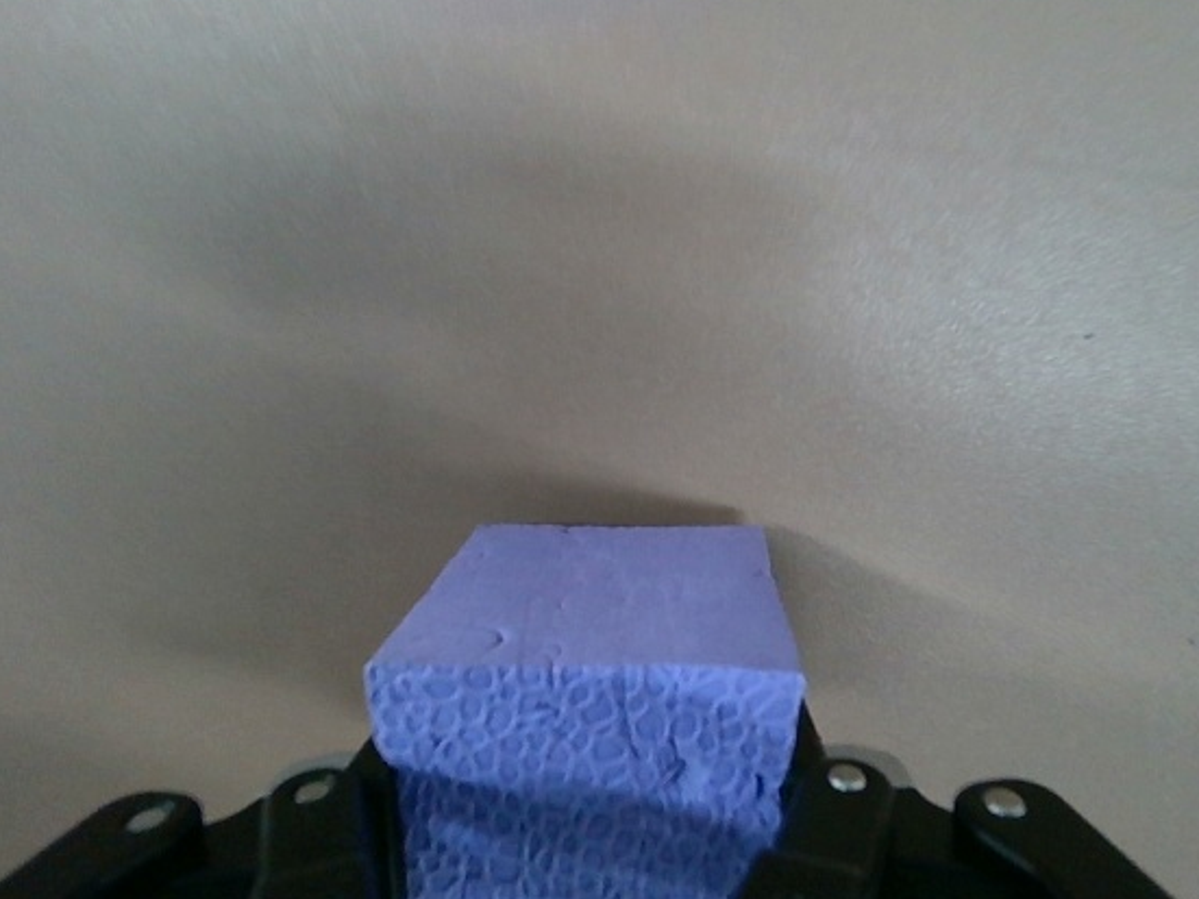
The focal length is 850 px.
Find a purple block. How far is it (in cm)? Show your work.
Location: (586, 695)
Edges: (370, 714), (794, 718)
Size in the image = sqrt((794 - 370)^2 + (718 - 714)^2) = 424 px
Physical size: about 5.8 cm
Depth = focal length * physical size / size in the image = 850 * 5.8 / 424 = 11.6 cm
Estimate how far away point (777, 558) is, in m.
0.179
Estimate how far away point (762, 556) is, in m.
0.158
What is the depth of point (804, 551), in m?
0.178
